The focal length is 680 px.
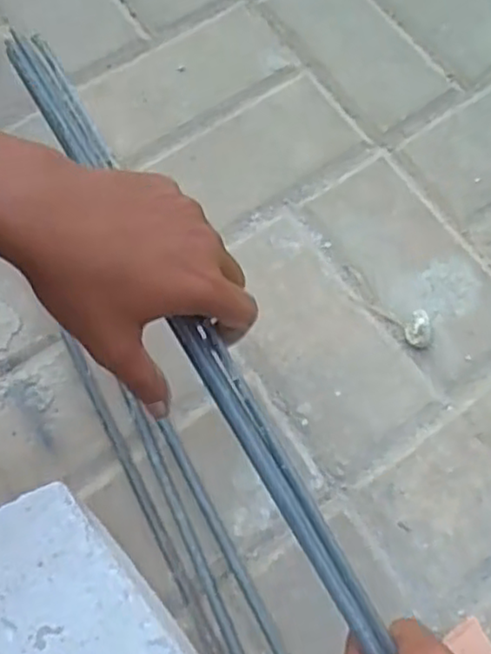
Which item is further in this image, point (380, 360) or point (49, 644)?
point (380, 360)

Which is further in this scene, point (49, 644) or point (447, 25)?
point (447, 25)

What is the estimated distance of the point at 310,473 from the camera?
0.525 m

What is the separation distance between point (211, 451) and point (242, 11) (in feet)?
1.421

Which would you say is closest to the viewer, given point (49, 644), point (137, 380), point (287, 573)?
point (137, 380)

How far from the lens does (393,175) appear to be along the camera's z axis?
0.605 meters

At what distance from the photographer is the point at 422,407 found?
1.784 ft

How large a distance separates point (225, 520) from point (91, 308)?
24.7cm

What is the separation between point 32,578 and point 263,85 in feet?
1.483

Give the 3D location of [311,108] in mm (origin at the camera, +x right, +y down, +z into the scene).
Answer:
(63, -207, 625)

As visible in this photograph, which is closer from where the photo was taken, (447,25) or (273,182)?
(273,182)

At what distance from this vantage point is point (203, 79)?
2.070ft

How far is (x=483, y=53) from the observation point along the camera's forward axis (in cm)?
65.7

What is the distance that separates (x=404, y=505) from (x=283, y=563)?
9.8 cm

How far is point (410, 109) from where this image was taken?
0.633 meters

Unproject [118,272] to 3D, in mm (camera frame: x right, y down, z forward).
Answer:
(-59, -26, 319)

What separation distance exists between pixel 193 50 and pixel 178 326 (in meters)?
0.380

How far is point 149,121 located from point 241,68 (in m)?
0.105

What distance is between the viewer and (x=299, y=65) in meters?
0.639

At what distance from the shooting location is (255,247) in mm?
572

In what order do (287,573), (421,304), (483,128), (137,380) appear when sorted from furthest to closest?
(483,128)
(421,304)
(287,573)
(137,380)

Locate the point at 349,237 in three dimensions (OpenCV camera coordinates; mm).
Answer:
(90, -78, 587)

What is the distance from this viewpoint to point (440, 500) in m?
0.527
